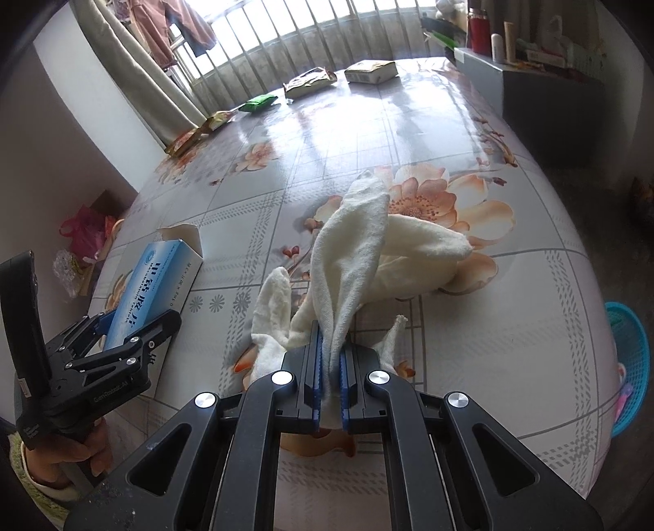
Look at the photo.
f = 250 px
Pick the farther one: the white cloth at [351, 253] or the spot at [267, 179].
spot at [267, 179]

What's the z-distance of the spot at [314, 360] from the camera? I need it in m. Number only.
0.09

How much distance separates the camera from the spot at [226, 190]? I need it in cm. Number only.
25

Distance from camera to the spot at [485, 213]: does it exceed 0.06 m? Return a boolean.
true

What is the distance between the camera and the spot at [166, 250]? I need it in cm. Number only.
17

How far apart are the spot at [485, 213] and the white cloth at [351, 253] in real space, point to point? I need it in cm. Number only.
10

